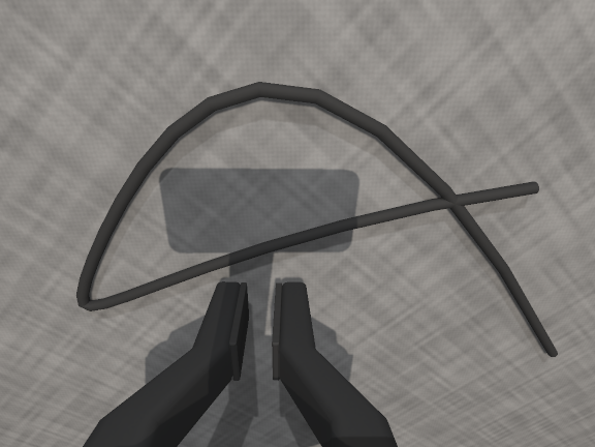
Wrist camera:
Operator: Tell me if the surface at column 59, row 240 is beyond 0.08 m from the camera. True or false?
Robot: True
Operator: Tell me if the surface at column 53, row 244 is beyond 0.2 m from the camera. True or false?
Robot: False
Operator: Tell me if the surface at column 333, row 243 is beyond 0.2 m from the camera. True or false?
Robot: False
Operator: Tell me if the surface at column 160, row 45 is beyond 0.21 m from the camera. True or false?
Robot: False
Operator: Tell me if the surface at column 435, row 294 is beyond 0.1 m from the camera. True or false?
Robot: True
Operator: Tell me if the surface at column 324, row 336 is beyond 0.2 m from the camera. True or false?
Robot: False
Operator: Work out how far the surface at column 103, row 394 is from the camera's viewpoint. [meters]
Robot: 0.163 m
Operator: Please compute the straight-line distance between the surface at column 160, row 45 and the surface at column 333, row 243. [meters]
Robot: 0.080 m
